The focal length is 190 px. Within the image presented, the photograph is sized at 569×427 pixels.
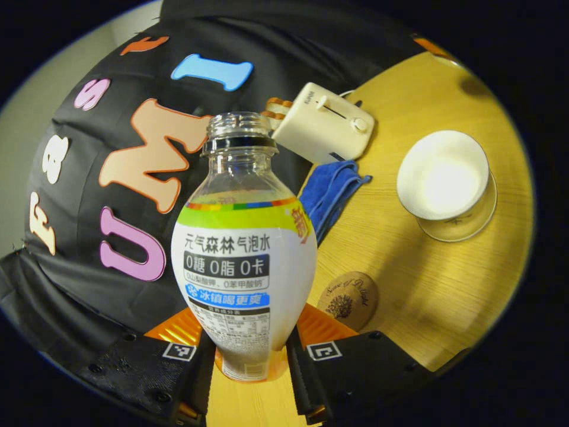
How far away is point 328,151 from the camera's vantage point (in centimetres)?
40.6

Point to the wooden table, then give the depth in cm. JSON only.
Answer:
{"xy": [405, 278], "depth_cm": 15.8}

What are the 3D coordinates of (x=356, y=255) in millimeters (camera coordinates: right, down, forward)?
(103, 65, 249)

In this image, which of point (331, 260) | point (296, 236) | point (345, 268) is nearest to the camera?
point (296, 236)

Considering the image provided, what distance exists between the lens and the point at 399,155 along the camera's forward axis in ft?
0.846

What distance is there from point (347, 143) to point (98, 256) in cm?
98.8

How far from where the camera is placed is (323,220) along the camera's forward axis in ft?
1.158

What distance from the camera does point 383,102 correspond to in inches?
13.72

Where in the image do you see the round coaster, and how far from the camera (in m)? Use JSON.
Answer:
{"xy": [348, 299], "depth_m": 0.209}

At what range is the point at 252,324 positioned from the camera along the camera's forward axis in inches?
2.57

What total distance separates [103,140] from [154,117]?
0.793 ft

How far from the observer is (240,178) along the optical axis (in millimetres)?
76

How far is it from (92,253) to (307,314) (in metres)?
0.911

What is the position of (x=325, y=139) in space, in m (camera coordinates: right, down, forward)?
(0.089, -0.174, 0.364)

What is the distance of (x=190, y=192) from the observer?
0.571m

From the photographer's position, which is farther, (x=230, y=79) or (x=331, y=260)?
(x=230, y=79)

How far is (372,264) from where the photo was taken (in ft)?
0.698

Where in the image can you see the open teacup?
(444,174)

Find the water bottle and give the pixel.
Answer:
(244,255)

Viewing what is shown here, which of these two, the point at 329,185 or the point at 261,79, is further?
the point at 261,79

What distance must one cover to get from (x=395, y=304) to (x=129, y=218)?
763 millimetres
